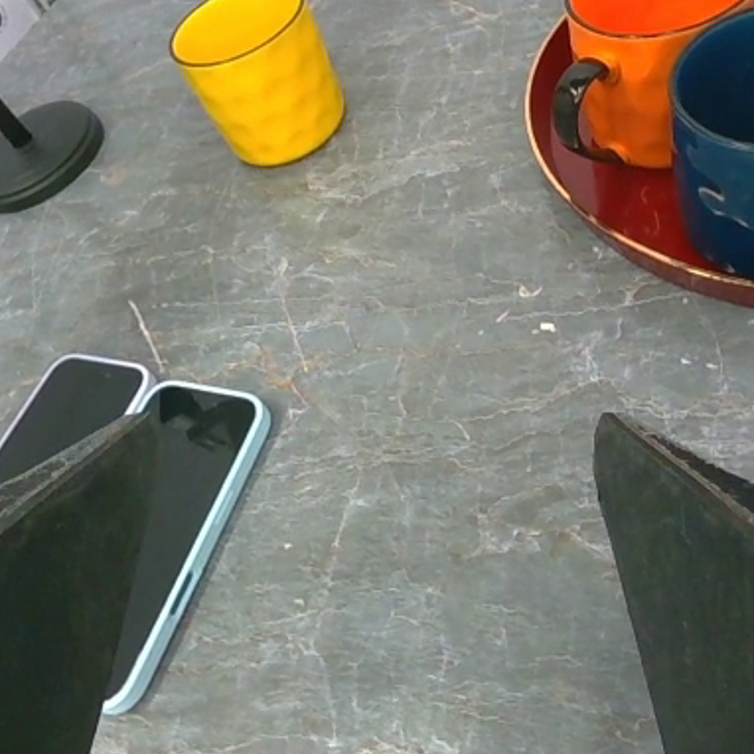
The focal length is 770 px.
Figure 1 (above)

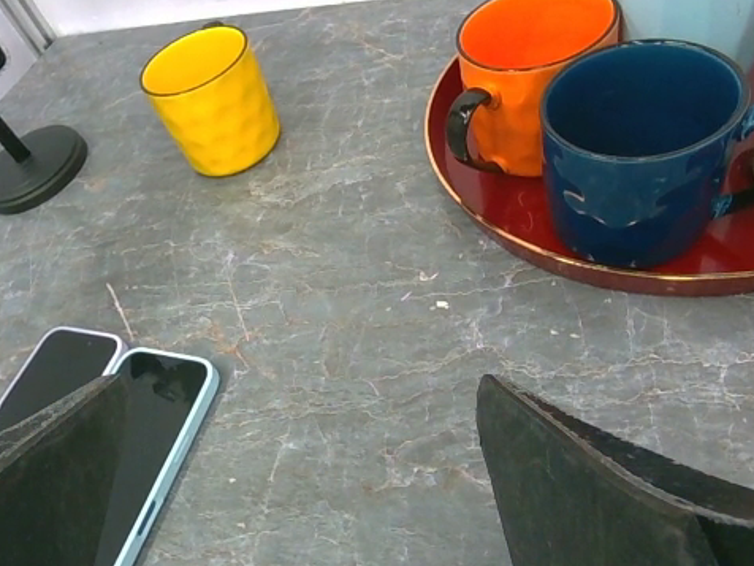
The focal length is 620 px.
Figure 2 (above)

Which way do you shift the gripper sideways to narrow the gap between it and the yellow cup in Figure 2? left
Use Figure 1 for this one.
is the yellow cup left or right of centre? left
